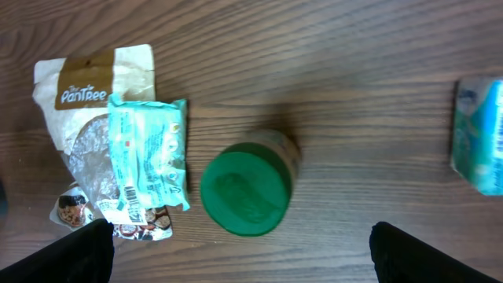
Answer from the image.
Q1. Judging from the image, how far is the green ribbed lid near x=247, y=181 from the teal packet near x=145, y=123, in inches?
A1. Going straight from the green ribbed lid near x=247, y=181 to the teal packet near x=145, y=123 covers 4.9 inches.

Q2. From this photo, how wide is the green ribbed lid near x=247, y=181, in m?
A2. Side to side, the width of the green ribbed lid near x=247, y=181 is about 0.062 metres.

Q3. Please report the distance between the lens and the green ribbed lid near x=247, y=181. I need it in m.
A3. Along the camera's viewing axis, the green ribbed lid near x=247, y=181 is 0.176 metres out.

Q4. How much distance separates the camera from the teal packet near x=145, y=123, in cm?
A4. The z-distance from the camera to the teal packet near x=145, y=123 is 24.0 centimetres.

